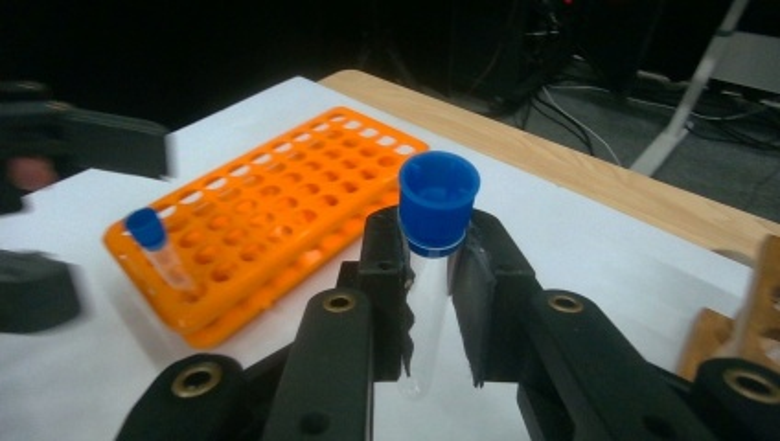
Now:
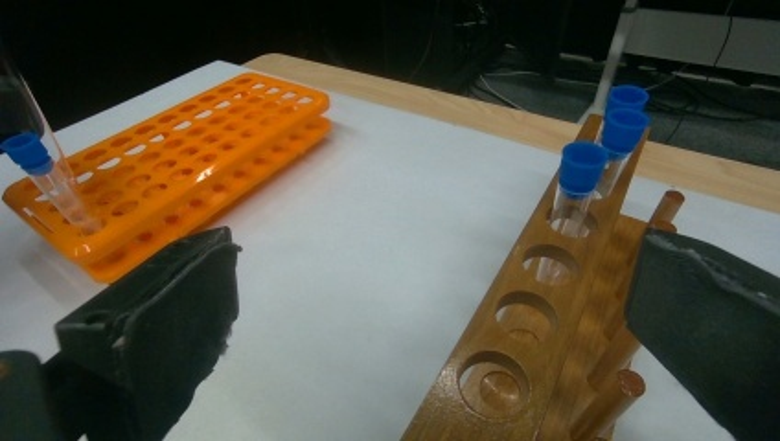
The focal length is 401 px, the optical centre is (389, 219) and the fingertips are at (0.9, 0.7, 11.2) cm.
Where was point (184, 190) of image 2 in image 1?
[286, 254]
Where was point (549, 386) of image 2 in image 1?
out of view
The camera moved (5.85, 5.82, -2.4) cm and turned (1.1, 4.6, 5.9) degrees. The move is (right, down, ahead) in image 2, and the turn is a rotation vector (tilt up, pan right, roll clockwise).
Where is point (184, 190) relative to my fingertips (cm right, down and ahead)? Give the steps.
In image 1: (286, 254)
Lens distortion: small
Without the rotation = (286, 254) rotated by (-1.1, -4.6, -5.9) degrees = (255, 275)
Parallax in y = 275 - 190 = 85 px
Pixels from centre = 275 - 219 = 56 px
Depth = (focal length * move down - pixels from centre * move ahead) / parallax = (401 * 5.82 - 56 * (-2.4)) / 85 = (2333.82 - (-134.4)) / 85 = 2468.22 / 85 = 29.0 cm
Right of the camera = (x - centre x) * depth / focal length = (184 - 389) * 29.0 / 401 = -14.8 cm
Down from the camera = (y - centre y) * depth / focal length = (190 - 219) * 29.0 / 401 = -2.1 cm
From the fingertips = (right, down, depth) - fingertips = (-14.8, -2.1, 29.0) - (0.9, 0.7, 11.2) = (-15.7, -2.8, 17.8) cm
Between the fingers? no
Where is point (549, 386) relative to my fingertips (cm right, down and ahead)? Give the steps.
In image 1: out of view, so can't triangulate
Depth by eye: about 13.0 cm
Right of the camera = (x - centre x) * depth / focal length = (549 - 389) * 13.0 / 401 = 5.2 cm
Down from the camera = (y - centre y) * depth / focal length = (386 - 219) * 13.0 / 401 = 5.4 cm
From the fingertips = (right, down, depth) - fingertips = (5.2, 5.4, 13.0) - (0.9, 0.7, 11.2) = (4.3, 4.7, 1.8) cm
Between the fingers? no
